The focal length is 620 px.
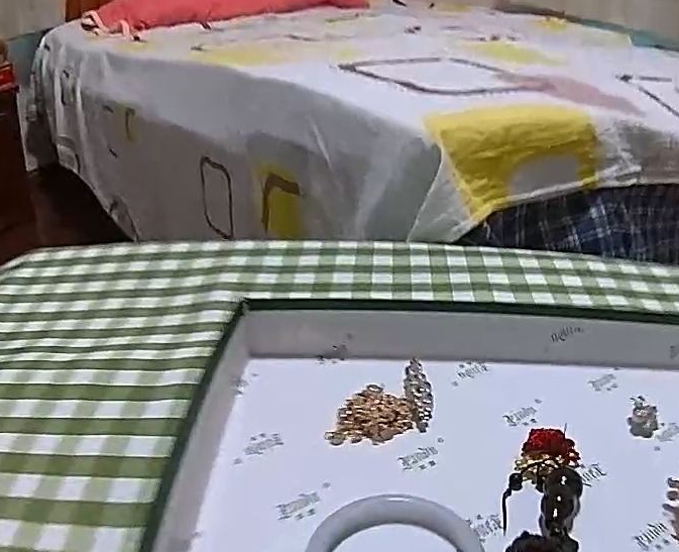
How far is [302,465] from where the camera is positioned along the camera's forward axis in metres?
0.268

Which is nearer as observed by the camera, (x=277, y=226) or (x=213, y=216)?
(x=277, y=226)

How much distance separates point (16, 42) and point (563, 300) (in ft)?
7.202

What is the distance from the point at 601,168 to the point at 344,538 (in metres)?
0.529

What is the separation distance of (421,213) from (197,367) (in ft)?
0.827

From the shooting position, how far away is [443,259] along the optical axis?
1.589 ft

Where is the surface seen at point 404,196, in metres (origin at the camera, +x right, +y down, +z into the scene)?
(0.053, -0.069, 0.534)

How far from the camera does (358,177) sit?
0.586 m

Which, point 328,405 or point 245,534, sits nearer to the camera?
point 245,534

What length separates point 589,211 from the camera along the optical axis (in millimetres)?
627

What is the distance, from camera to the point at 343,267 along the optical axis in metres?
0.476

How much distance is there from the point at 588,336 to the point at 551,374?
3.0 centimetres

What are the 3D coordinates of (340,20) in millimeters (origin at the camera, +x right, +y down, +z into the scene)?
(-29, -695, 1599)

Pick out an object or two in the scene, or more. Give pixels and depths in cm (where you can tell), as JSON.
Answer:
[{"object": "tray", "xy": [516, 327], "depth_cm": 32.3}, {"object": "gold chain", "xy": [376, 412]}]

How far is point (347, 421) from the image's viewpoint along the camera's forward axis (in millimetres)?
290

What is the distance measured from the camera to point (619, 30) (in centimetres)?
169.1

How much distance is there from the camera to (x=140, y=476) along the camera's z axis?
26.7cm

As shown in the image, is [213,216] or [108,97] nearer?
[213,216]
